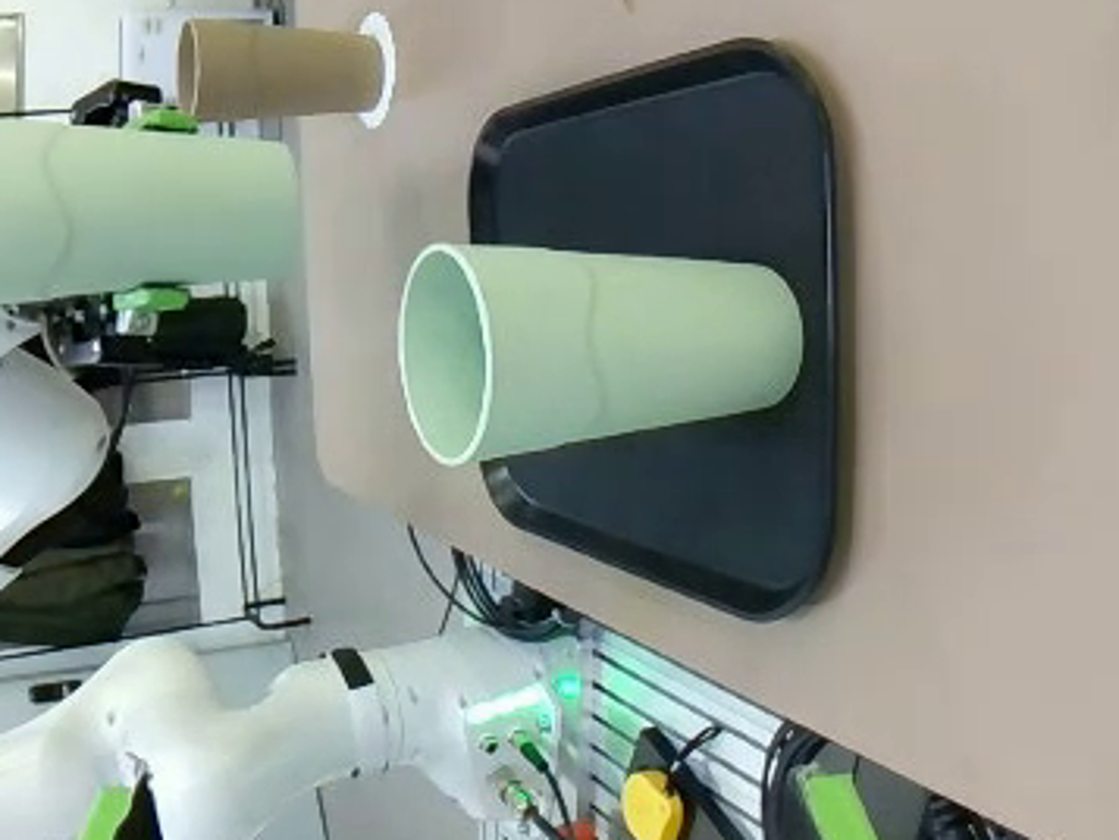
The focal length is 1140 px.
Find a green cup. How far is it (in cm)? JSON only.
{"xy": [534, 346], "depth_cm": 41.0}
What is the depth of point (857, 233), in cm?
43.8
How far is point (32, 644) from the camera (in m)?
3.790
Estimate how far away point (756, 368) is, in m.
0.467
